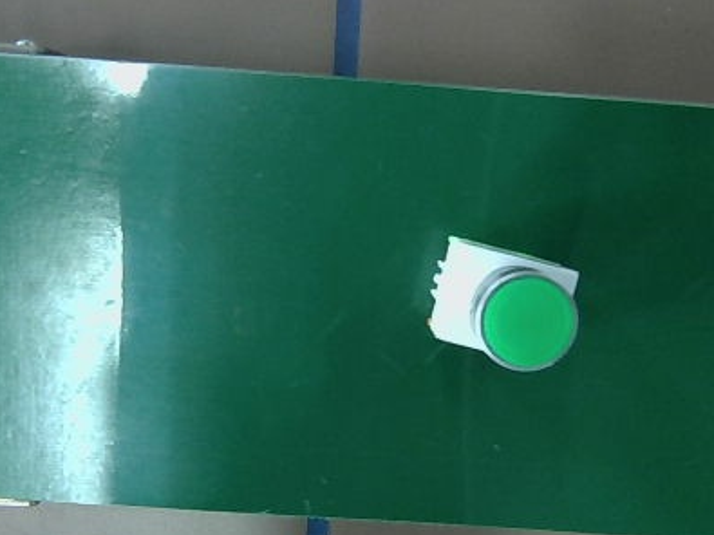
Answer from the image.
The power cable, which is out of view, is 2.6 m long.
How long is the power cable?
The power cable is 2.6 m long.

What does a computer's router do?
A router passes data between networks, such as a home network and the internet.

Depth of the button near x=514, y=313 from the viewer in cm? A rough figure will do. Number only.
24

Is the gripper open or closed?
I can't tell, because no gripper is visible in the photo.

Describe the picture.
A round green button on a white base sits on a shiny green surface, with a greyish floor and blue stripe visible beyond its edges.

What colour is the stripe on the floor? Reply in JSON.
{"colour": "blue"}

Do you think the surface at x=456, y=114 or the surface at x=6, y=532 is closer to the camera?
surface at x=456, y=114

